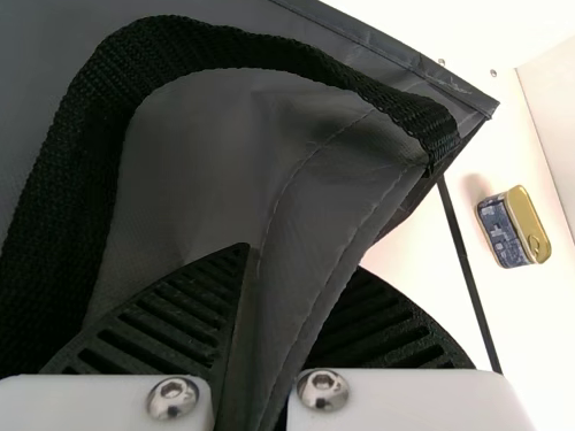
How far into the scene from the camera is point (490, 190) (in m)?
0.594

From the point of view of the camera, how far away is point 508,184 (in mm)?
624

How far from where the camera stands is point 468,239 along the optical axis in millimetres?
537

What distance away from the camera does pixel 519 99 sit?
71.5 cm

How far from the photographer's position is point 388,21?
523mm

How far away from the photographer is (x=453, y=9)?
53.0 centimetres

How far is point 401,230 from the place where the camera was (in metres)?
0.477

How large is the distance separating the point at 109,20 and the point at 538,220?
0.535 m

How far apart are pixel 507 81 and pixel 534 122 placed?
8.2 centimetres

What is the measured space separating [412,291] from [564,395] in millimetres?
296

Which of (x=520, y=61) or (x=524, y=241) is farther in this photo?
(x=520, y=61)

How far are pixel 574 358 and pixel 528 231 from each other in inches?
8.60

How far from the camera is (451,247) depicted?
0.515 metres

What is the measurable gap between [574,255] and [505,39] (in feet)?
1.139

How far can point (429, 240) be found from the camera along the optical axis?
498 millimetres

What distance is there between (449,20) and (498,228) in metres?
0.266

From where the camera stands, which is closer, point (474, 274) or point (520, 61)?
point (474, 274)

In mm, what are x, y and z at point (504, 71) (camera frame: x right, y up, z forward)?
(353, 234, 712)

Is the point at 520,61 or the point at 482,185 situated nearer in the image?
the point at 482,185

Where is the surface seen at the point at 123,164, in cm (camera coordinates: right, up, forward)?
(-6.4, 2.0, 17.9)

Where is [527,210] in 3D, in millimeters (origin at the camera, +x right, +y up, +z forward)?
(296, 6, 540)
